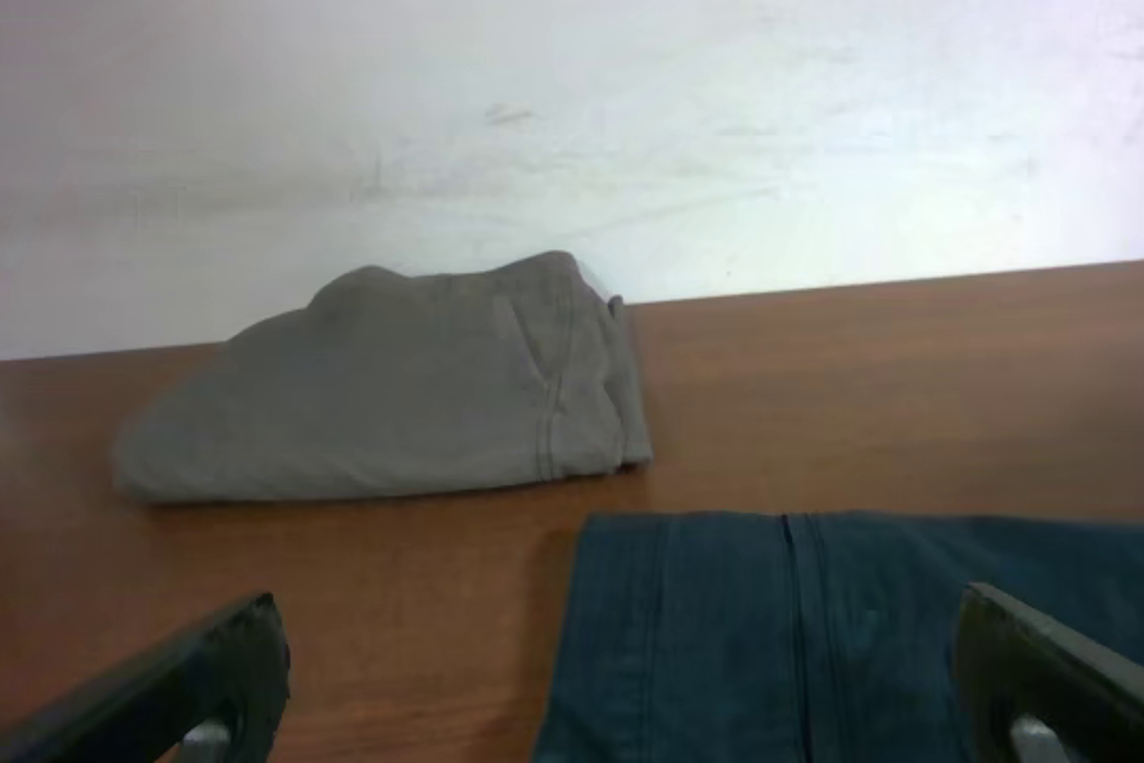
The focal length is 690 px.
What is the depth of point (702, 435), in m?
0.45
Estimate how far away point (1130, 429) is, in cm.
42.5
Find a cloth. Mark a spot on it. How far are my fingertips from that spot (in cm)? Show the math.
Where the fingertips would meet: pixel (615, 627), depth ~ 9.5 cm
Cloth: pixel (439, 382), depth ~ 46.2 cm
Ahead = object depth - fingertip depth = 46.2 - 9.5 = 36.7 cm
Right of the fingertips ~ -12.2 cm
Down from the fingertips ~ -3.5 cm
Distance = sqrt(ahead**2 + right**2 + down**2) = sqrt(36.7**2 + (-12.2)**2 + (-3.5)**2) = 38.8 cm
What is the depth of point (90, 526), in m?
0.40
